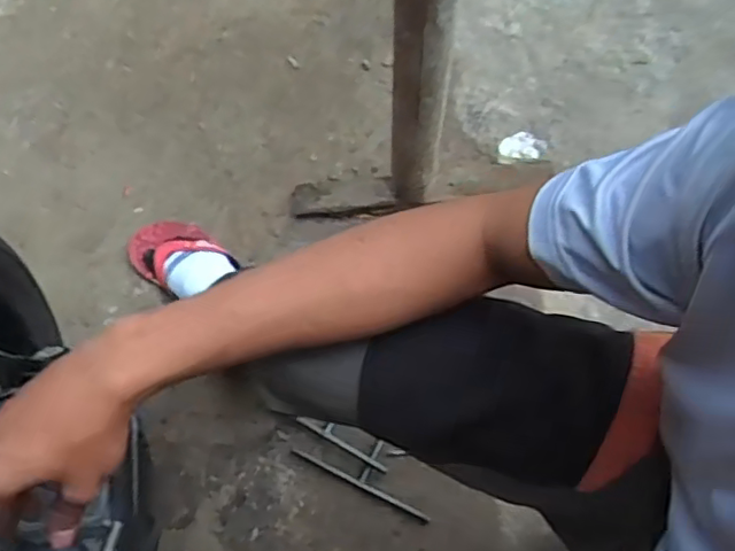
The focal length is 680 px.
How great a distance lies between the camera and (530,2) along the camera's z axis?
1.147m

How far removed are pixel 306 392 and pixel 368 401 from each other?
1.71 inches

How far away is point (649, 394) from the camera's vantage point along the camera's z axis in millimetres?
459

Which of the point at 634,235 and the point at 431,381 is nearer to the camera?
the point at 634,235

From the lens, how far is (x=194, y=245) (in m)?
0.971

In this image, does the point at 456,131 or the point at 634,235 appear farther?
the point at 456,131

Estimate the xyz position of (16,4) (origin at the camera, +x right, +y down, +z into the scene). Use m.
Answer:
(-0.629, -0.487, 1.224)

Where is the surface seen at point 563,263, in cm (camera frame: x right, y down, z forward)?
(11.2, -0.7, 38.9)

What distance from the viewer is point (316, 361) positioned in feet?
1.499

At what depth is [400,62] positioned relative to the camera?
703 mm

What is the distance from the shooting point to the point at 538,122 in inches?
42.25

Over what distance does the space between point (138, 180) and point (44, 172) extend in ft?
0.487

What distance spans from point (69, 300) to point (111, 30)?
0.499 m

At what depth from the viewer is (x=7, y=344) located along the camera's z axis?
0.752 metres

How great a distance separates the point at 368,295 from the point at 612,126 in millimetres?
762

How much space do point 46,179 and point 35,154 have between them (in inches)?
1.72

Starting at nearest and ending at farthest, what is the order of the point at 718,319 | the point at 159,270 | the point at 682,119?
the point at 718,319 < the point at 159,270 < the point at 682,119

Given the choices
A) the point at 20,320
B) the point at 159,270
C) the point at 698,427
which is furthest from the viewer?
the point at 159,270

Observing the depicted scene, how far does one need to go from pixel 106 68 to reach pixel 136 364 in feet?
3.067

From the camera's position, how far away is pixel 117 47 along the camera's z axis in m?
1.165

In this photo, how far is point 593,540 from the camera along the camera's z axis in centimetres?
51.3

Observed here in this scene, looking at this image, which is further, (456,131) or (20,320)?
(456,131)

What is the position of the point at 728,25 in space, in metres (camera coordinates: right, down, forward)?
(0.581, -0.402, 1.097)
